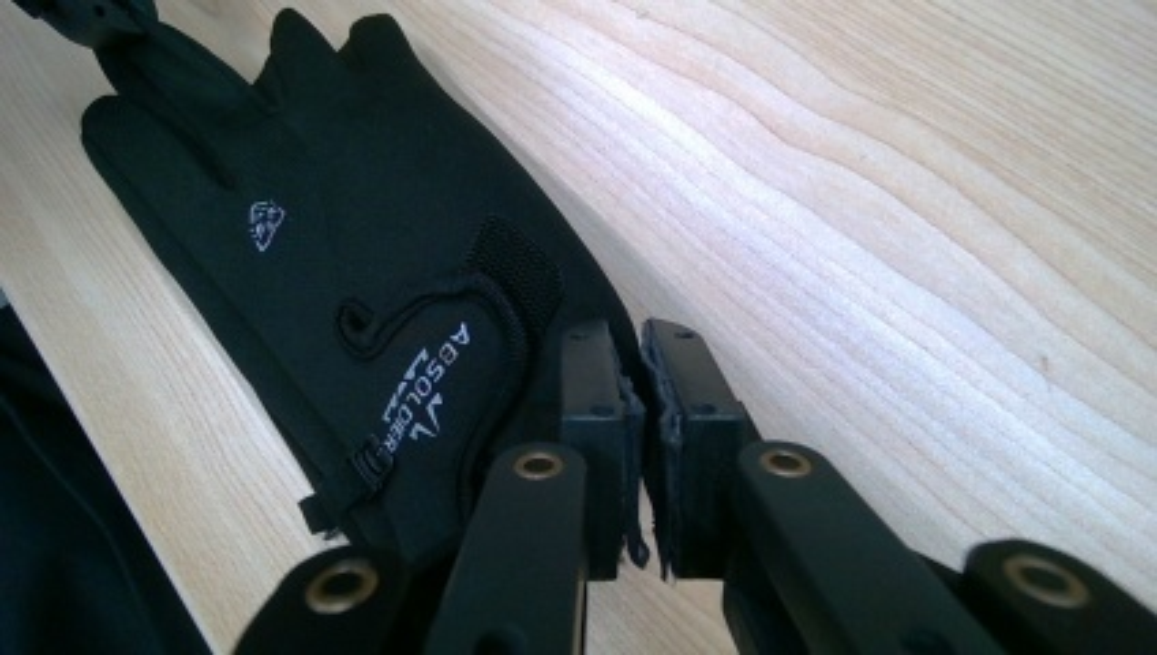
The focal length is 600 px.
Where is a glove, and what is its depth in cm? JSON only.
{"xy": [380, 263], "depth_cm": 16.3}
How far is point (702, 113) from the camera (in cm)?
19.6
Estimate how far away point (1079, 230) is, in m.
0.168
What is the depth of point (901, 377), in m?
0.163
